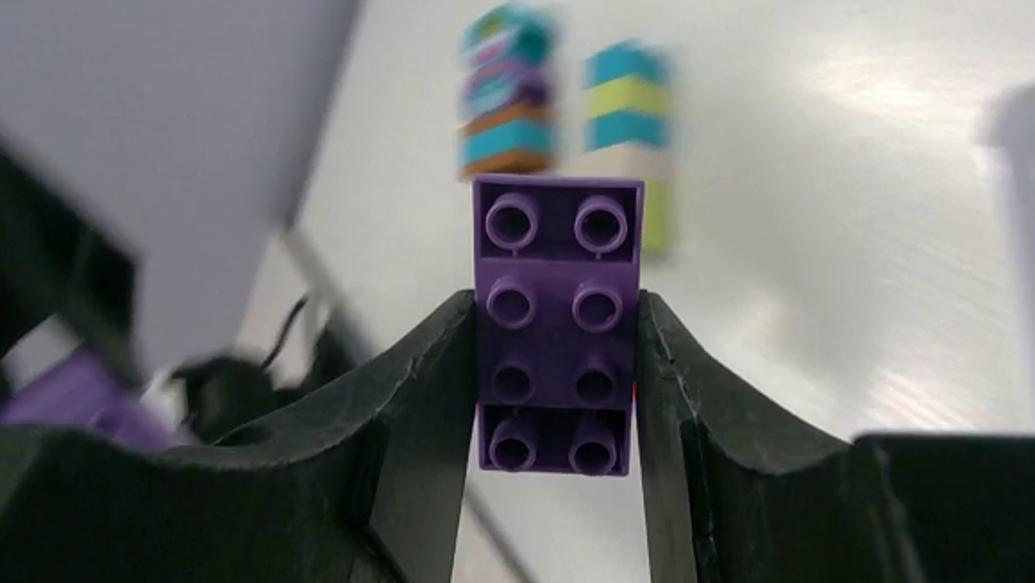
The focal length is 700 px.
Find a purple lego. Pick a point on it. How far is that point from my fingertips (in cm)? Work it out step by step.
Where the fingertips would meet: at (557, 307), depth ≈ 14.9 cm
Purple lego: at (555, 240), depth ≈ 13.3 cm
Forward = object depth - fingertip depth = 13.3 - 14.9 = -1.6 cm
Right of the fingertips ≈ 0.0 cm
Down from the fingertips ≈ -1.5 cm
Total distance = √(forward² + right² + down²) = √((-1.6)² + 0.0² + (-1.5)²) = 2.2 cm
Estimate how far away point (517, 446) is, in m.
0.142
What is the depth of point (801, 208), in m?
0.337
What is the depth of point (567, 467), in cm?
14.1
